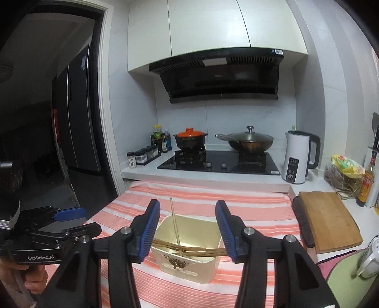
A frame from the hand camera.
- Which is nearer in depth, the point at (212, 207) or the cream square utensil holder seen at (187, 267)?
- The cream square utensil holder seen at (187, 267) is in front.
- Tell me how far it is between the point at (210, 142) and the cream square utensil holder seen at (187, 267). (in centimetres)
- Straight line: 110.1 cm.
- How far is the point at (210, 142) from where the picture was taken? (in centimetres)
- Maybe 126.0 cm.
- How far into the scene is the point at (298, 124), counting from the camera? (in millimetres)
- I'd estimate 866 mm.
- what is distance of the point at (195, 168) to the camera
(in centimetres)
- Maybe 87.5 cm.
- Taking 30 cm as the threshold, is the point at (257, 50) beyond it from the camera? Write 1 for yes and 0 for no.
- 1
